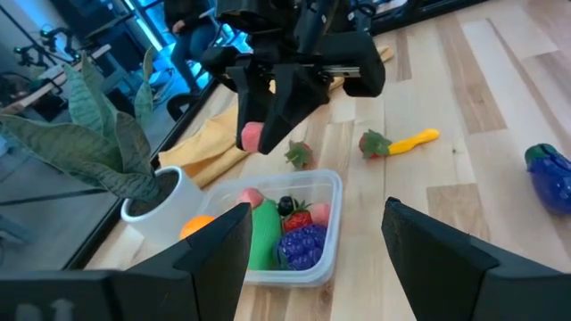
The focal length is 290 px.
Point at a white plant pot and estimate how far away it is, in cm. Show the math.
Position in the image: (159, 224)
Edges: (139, 232), (191, 180)
Span in the image = sqrt((191 - 139)**2 + (232 - 180)**2) = 74 px
Physical span ~ 8.8 cm
Distance from the camera = focal length * physical span / span in the image = 290 * 8.8 / 74 = 34.5 cm
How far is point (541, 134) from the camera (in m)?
0.30
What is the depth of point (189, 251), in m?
0.07
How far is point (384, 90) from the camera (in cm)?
46.4
